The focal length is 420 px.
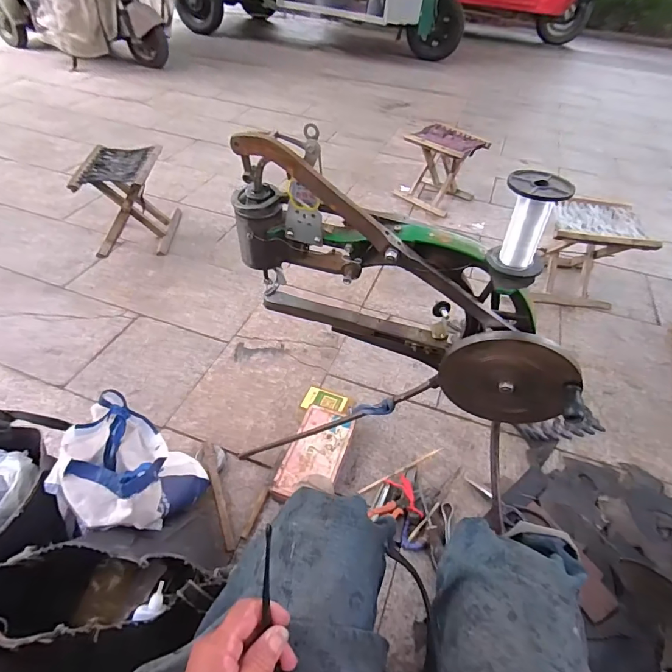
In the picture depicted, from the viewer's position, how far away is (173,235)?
1.430 m

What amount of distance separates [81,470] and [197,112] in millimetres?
2027

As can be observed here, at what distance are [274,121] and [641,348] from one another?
1.885 metres

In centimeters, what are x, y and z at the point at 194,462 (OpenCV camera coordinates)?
(-28.7, 25.6, 85.9)

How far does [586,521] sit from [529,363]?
1.669 feet

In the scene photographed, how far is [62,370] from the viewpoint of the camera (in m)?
1.052

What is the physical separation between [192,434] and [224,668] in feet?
2.279

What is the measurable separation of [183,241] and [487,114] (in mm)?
1753

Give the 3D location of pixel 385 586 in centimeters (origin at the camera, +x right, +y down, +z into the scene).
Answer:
(8.8, 44.9, 75.9)

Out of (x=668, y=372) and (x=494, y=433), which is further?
(x=668, y=372)

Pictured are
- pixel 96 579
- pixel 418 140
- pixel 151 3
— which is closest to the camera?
pixel 96 579

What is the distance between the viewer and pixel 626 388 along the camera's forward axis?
100.6 centimetres

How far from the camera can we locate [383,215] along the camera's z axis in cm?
48.3

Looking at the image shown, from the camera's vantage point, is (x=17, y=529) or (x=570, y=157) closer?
(x=17, y=529)

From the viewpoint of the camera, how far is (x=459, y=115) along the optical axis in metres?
2.224

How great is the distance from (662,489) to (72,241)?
1.691 meters

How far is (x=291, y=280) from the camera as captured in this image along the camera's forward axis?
129.5 centimetres

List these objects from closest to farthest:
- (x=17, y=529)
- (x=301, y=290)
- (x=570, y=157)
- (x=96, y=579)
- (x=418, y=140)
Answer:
(x=17, y=529) < (x=96, y=579) < (x=301, y=290) < (x=418, y=140) < (x=570, y=157)

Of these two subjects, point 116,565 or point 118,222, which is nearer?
point 116,565

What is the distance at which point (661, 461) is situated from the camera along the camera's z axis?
2.858 feet

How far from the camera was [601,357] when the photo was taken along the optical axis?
1.093 m

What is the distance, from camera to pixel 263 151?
42.6 cm

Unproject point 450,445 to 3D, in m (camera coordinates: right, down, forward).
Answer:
(0.257, 0.246, 0.954)
